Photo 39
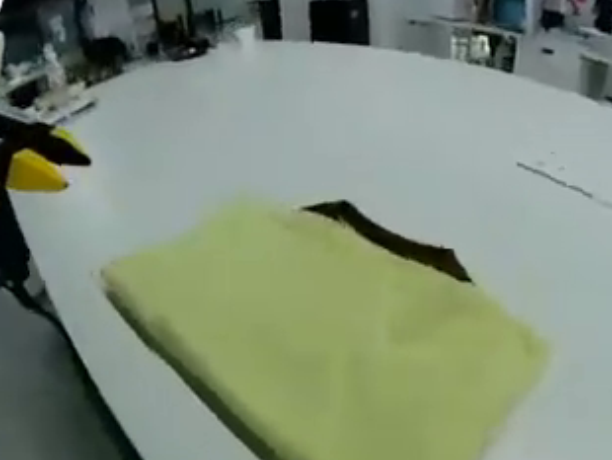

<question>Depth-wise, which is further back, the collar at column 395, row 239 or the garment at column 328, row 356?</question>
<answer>Looks like the collar.</answer>
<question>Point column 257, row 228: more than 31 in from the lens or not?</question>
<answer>No</answer>
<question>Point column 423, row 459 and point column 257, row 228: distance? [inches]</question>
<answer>It's about 11.2 in.</answer>
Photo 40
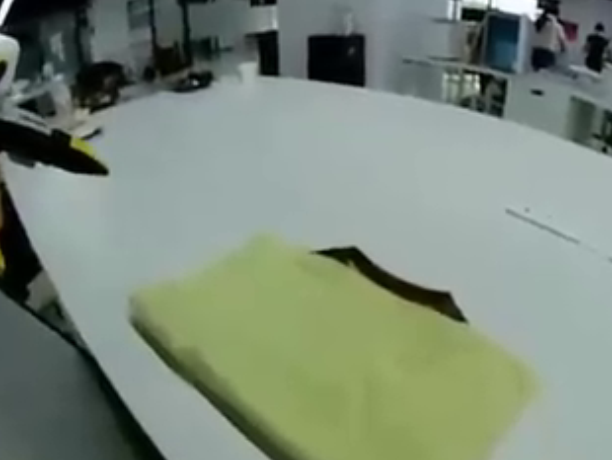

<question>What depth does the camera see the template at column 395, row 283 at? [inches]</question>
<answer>16.8 in from the camera.</answer>
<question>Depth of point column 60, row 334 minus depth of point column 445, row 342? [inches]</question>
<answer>Around 2.1 in deeper.</answer>
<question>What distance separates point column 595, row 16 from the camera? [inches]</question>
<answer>Point column 595, row 16 sits about 190.7 in away.</answer>
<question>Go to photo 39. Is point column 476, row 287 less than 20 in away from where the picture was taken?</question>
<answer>Yes</answer>
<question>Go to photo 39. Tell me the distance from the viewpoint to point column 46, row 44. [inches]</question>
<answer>Somewhere near 198.3 in.</answer>
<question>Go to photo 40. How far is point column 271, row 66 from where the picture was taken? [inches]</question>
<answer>About 145.0 in.</answer>
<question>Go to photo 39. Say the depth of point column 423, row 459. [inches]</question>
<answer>Somewhere near 8.5 in.</answer>
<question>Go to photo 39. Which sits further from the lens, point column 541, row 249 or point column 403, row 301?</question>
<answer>Point column 541, row 249 is the more distant one.</answer>
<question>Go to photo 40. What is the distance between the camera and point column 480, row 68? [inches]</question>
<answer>Point column 480, row 68 sits about 92.6 in away.</answer>
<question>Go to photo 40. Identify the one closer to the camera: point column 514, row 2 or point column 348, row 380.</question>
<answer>Should be point column 348, row 380.</answer>
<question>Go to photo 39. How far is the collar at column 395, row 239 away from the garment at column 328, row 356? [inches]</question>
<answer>Estimated: 5.6 in.</answer>
